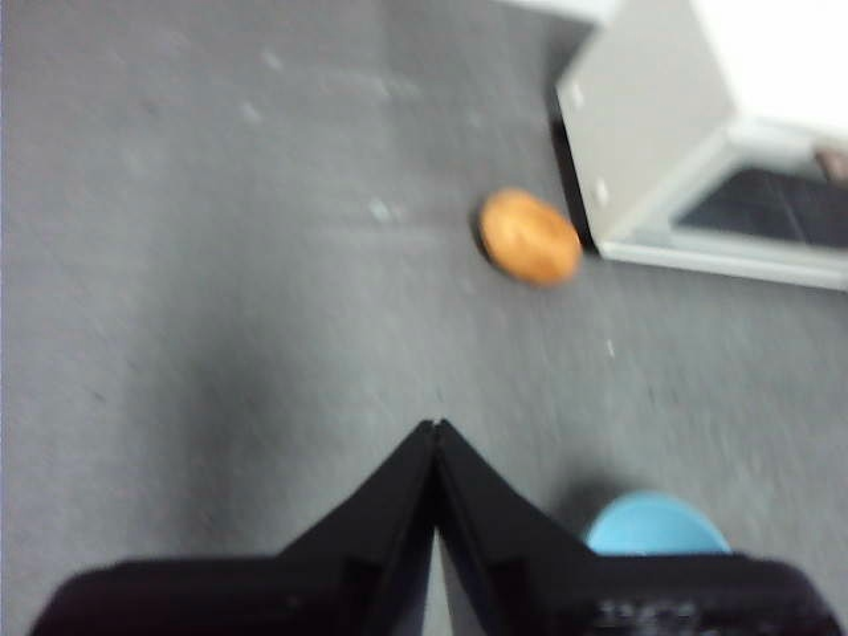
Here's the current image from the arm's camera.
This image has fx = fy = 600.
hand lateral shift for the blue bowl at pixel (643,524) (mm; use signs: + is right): 141
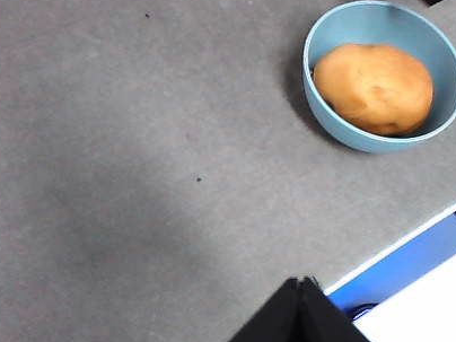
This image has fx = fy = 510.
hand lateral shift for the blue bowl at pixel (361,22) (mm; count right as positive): 47
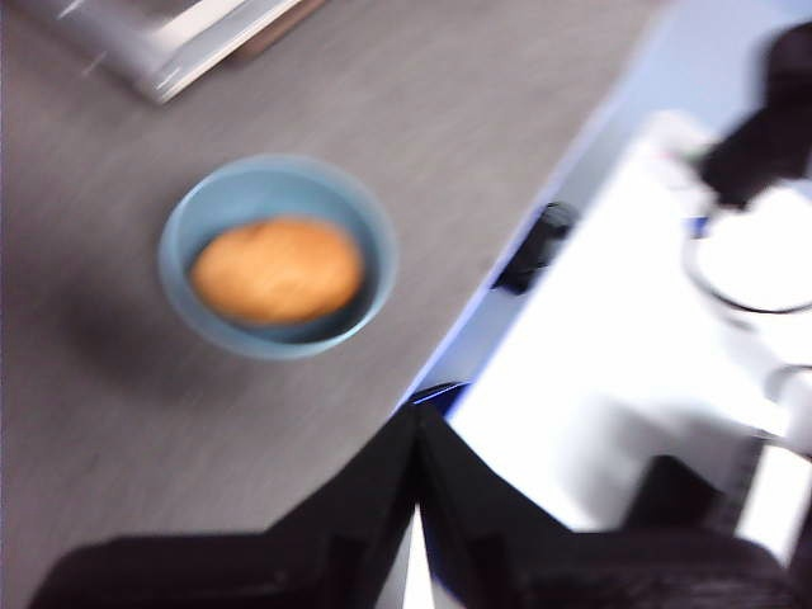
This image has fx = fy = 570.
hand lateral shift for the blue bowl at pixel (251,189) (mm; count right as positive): -98
